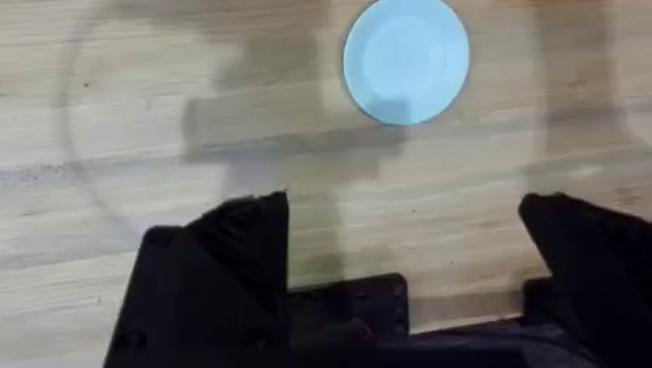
the sky-blue plate seen at (408, 57) distance to camera: 18.2 inches
the point at (617, 166) distance from viewpoint: 21.2 inches
distance from camera to the point at (395, 29): 17.8 inches
the point at (61, 251) camera range: 17.7 inches
distance from the point at (395, 29) to the sky-blue plate seen at (408, 57): 1.1 inches
depth at the point at (72, 146): 16.9 inches
farther target (the point at (509, 320), the point at (309, 53)): The point at (509, 320)
viewer distance to the point at (409, 197): 19.8 inches
